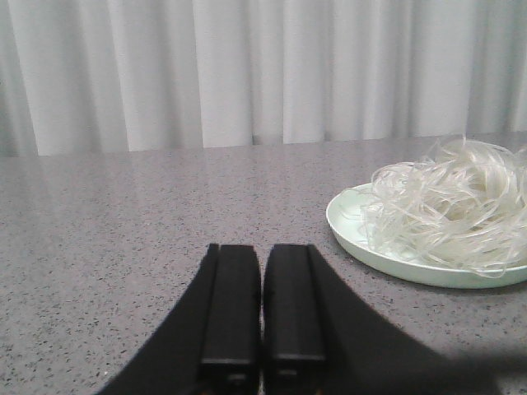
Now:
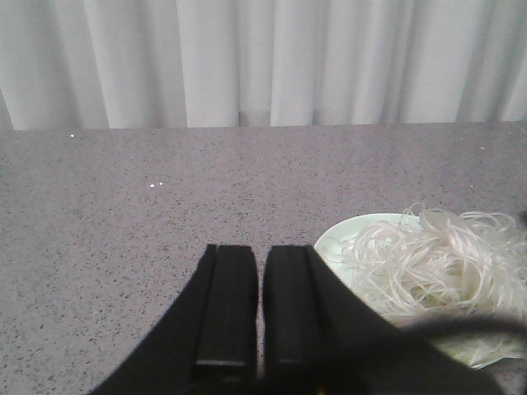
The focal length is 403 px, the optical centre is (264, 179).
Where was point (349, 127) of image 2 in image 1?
[361, 141]
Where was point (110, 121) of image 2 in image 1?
[130, 145]
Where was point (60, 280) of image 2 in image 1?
[73, 245]
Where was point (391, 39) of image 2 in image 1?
[393, 56]
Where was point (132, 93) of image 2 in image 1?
[152, 117]
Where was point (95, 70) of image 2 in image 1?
[119, 97]
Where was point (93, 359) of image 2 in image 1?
[102, 295]
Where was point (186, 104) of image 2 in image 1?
[202, 126]
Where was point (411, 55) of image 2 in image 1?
[414, 72]
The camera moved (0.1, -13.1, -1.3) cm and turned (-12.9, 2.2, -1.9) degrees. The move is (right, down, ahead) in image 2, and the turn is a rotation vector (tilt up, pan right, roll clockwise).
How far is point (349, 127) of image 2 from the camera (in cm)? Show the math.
Same point in image 1: (361, 141)
Lens distortion: small
Without the rotation = (361, 141) rotated by (12.9, -2.2, 1.9) degrees = (352, 50)
Disparity in y = 50 − 127 = -77 px
Pixels from centre = 50 − 179 = -129 px
Depth = (focal length × move down − pixels from centre × move ahead) ÷ disparity = (403 × (-13.1) − (-129) × (-1.3)) ÷ (-77) = (-5279.3 − 167.7) ÷ (-77) = -5447 ÷ (-77) = 70.7 cm
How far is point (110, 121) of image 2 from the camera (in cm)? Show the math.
Same point in image 1: (130, 145)
Lens distortion: small
Without the rotation = (130, 145) rotated by (12.9, -2.2, 1.9) degrees = (108, 44)
Disparity in y = 44 − 121 = -77 px
Pixels from centre = 44 − 179 = -135 px
Depth = (focal length × move down − pixels from centre × move ahead) ÷ disparity = (403 × (-13.1) − (-135) × (-1.3)) ÷ (-77) = (-5279.3 − 175.5) ÷ (-77) = -5454.8 ÷ (-77) = 70.8 cm
